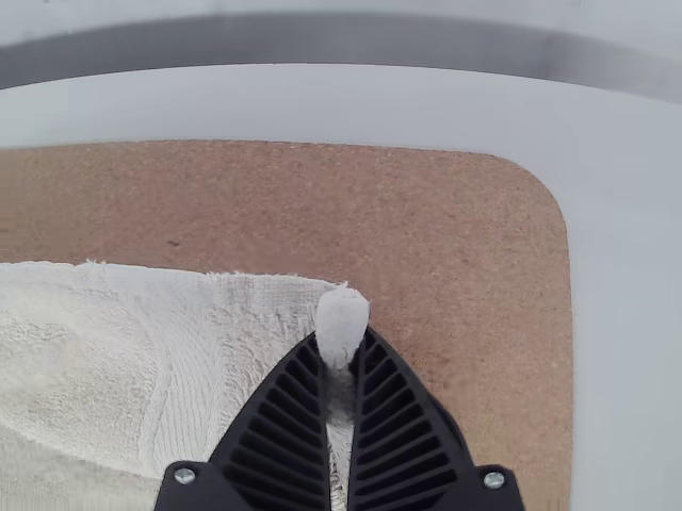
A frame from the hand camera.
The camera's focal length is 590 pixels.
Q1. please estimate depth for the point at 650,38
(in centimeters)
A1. The point at 650,38 sits about 56.9 cm away.

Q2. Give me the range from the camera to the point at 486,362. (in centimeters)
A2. About 24.1 cm.

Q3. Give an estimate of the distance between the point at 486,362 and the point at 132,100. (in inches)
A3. Straight line: 9.1 in.

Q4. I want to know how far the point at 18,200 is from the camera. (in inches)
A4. I'd estimate 10.7 in.

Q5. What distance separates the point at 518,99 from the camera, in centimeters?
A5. About 29.4 cm from the camera.

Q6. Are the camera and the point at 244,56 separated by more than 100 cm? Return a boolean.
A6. False

